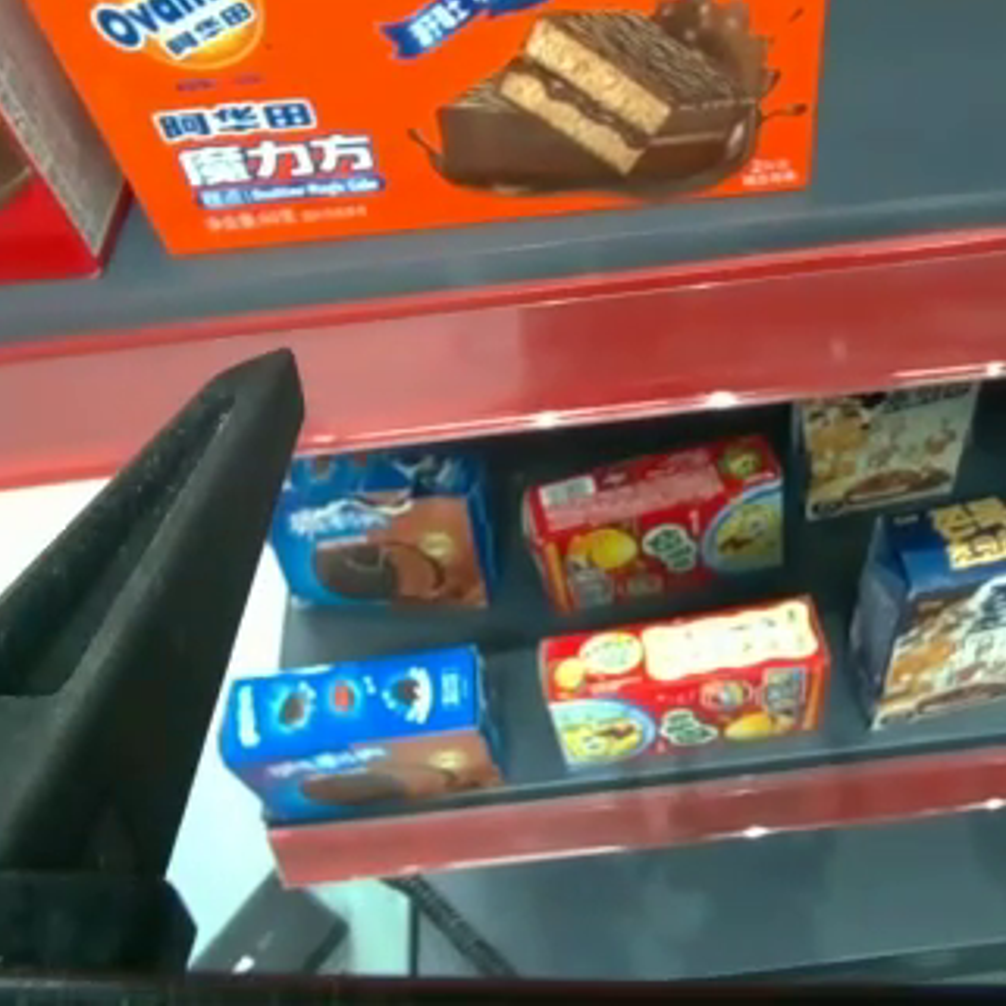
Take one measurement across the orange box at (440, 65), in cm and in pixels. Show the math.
Physical size ≈ 17.2 cm
Edges: (67, 65), (819, 65)
Apparent size = 819 - 67 = 752 px
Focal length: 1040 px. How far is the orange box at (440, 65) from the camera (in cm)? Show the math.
Distance = focal length × physical size / apparent size = 1040 × 17.2 / 752 = 23.8 cm
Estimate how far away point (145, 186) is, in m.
0.26
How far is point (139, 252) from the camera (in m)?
0.28
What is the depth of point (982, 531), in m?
0.50
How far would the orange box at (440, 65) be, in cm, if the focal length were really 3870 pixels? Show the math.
Distance = focal length × physical size / apparent size = 3870 × 17.2 / 752 = 88.5 cm
